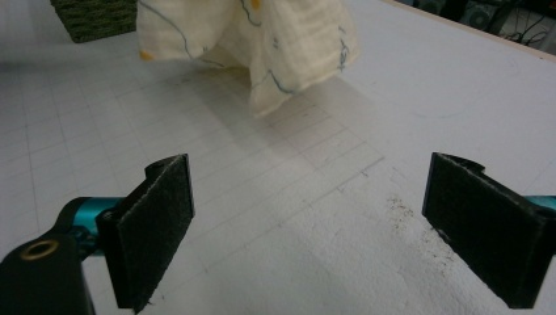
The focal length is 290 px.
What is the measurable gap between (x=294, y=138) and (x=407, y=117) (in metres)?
0.10

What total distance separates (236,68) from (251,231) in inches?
7.56

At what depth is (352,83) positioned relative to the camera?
281 mm

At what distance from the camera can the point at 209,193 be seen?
0.19m

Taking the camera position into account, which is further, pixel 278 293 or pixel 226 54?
pixel 226 54

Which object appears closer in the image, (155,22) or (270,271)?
(270,271)

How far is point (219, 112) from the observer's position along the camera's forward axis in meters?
0.25

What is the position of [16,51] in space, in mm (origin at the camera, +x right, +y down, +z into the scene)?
(-306, -123, 333)

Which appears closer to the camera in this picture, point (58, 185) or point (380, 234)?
point (380, 234)

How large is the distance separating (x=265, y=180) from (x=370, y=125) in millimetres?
103

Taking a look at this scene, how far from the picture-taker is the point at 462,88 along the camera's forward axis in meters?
0.27

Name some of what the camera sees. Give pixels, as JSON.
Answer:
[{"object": "cloth", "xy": [262, 40]}]

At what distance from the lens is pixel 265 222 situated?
0.569 feet

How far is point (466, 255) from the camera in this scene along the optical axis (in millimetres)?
71

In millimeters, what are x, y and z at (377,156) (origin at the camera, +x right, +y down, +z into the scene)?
(74, 0, 212)

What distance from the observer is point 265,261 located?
15.7cm

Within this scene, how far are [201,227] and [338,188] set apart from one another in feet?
0.30

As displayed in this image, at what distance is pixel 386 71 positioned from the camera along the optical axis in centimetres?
29.7
